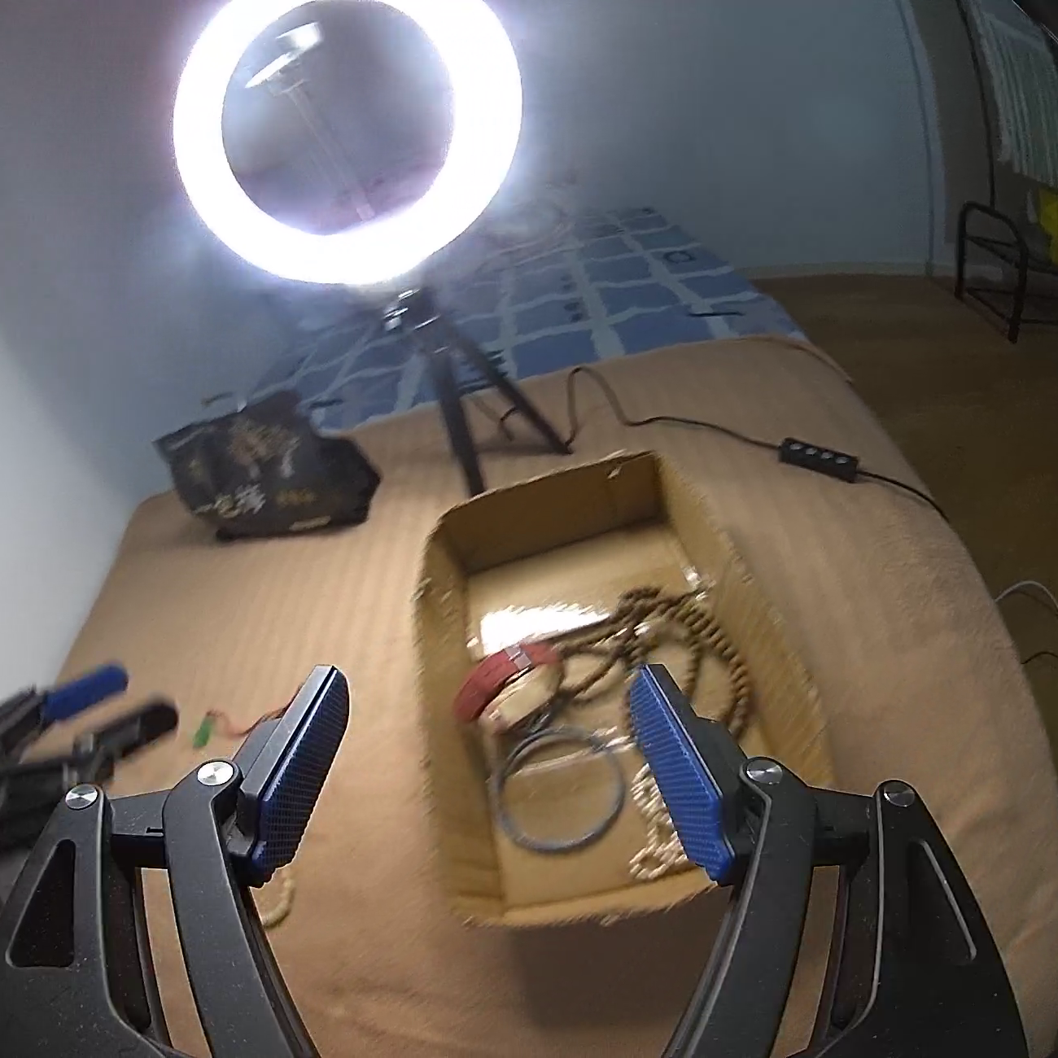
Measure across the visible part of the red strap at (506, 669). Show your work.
Actual size ≈ 6.0 cm
Opposite edges: (453, 708), (545, 642)
Size in the image = √((545 − 453)² + (708 − 642)²) = 113 px
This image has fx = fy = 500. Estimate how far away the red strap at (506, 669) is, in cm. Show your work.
Depth = focal length × actual size ÷ size in the image = 500 × 6.0 ÷ 113 = 26.5 cm
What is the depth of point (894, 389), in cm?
83.4
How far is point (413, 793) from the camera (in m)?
0.271
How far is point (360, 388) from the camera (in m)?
0.734
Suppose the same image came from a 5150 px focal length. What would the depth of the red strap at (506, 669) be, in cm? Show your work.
Depth = focal length × actual size ÷ size in the image = 5150 × 6.0 ÷ 113 = 273.5 cm
